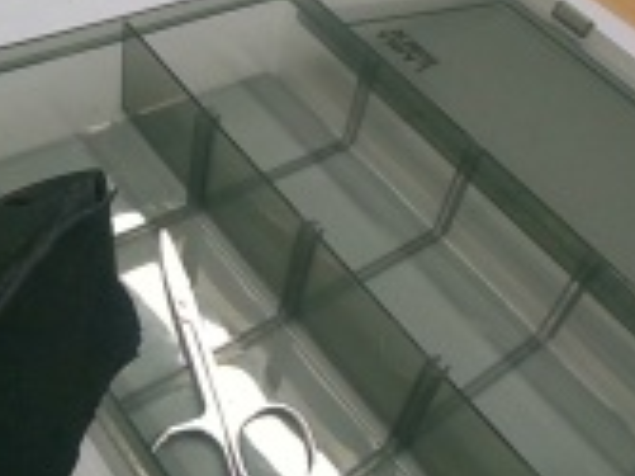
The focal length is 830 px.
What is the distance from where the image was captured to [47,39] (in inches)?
9.72

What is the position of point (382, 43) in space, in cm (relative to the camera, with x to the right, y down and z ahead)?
(2.6, -7.7, 32.0)

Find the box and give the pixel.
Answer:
(496, 158)

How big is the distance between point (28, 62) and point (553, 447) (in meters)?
0.18

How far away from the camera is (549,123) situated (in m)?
0.32

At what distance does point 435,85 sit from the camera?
12.52 inches

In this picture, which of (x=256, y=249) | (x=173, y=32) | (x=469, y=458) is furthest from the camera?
(x=173, y=32)

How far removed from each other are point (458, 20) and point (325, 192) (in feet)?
0.39

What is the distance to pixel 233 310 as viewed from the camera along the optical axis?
242mm

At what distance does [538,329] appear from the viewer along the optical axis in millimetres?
254

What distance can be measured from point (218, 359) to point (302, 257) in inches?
1.44

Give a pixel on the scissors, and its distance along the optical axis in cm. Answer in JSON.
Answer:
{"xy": [218, 394], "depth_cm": 22.3}

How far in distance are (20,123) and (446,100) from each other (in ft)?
0.50

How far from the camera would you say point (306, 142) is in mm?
291

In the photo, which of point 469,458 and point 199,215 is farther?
point 199,215

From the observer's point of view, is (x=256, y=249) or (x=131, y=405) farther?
(x=256, y=249)

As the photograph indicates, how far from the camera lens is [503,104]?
32.2 cm

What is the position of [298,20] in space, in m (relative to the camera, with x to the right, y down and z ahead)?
(-0.006, -0.078, 0.292)

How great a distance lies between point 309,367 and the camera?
0.768ft
